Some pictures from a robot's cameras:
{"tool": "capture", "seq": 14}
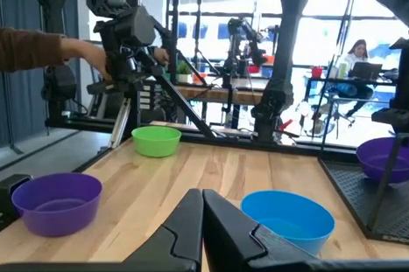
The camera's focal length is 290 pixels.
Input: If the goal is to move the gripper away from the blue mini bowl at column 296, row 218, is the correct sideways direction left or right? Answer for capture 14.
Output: Left
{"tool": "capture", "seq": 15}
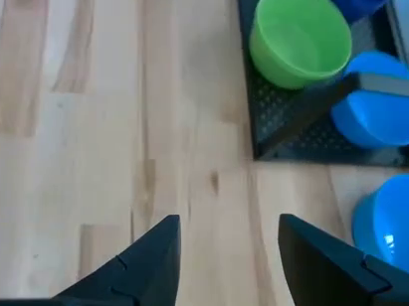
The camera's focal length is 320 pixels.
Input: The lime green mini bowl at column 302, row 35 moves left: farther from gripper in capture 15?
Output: No
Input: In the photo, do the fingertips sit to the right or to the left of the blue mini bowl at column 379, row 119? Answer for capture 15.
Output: Left
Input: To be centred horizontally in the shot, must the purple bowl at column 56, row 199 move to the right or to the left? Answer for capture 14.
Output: Right
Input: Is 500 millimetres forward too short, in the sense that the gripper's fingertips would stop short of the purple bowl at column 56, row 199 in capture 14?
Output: No
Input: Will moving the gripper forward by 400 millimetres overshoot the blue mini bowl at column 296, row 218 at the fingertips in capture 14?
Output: Yes
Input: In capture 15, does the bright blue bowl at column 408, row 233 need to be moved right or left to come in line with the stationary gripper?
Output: Left
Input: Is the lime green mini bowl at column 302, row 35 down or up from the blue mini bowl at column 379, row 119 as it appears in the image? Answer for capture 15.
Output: Up
